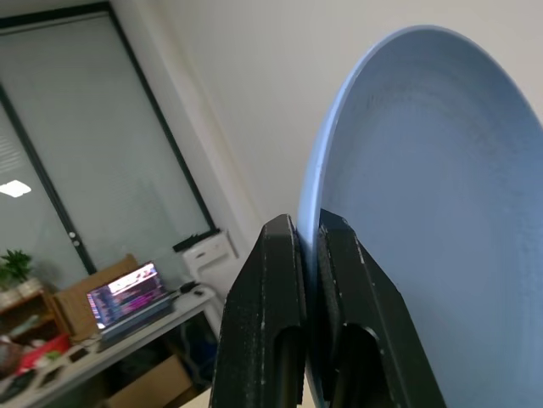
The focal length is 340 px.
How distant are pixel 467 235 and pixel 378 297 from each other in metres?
0.12

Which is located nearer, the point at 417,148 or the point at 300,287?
the point at 300,287

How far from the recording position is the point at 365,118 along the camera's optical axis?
0.408 ft

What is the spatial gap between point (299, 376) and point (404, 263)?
0.08m

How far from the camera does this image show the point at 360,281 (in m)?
0.07

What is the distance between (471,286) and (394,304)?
0.380 feet

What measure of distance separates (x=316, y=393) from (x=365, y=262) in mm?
30

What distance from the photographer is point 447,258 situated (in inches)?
5.80

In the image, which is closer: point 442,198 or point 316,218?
point 316,218

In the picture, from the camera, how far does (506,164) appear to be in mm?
178

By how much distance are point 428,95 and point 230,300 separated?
0.14m

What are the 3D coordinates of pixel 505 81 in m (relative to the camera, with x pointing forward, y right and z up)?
(0.165, 0.118, 0.060)

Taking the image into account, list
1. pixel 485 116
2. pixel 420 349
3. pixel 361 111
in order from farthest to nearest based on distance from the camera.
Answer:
pixel 485 116
pixel 361 111
pixel 420 349

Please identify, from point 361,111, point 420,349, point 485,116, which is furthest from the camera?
point 485,116

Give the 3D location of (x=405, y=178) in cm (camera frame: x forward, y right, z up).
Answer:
(13.8, 5.7, 1.0)

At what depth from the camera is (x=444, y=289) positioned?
0.468ft

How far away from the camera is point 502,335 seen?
0.15 m

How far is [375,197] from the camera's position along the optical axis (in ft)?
0.41

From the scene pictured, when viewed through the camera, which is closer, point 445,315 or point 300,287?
point 300,287

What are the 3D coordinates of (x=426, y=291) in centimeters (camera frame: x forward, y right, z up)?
(13.5, 6.5, -3.6)

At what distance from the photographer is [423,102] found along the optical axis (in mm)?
149

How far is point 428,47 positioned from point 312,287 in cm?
12.0

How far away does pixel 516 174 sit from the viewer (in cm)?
18.0
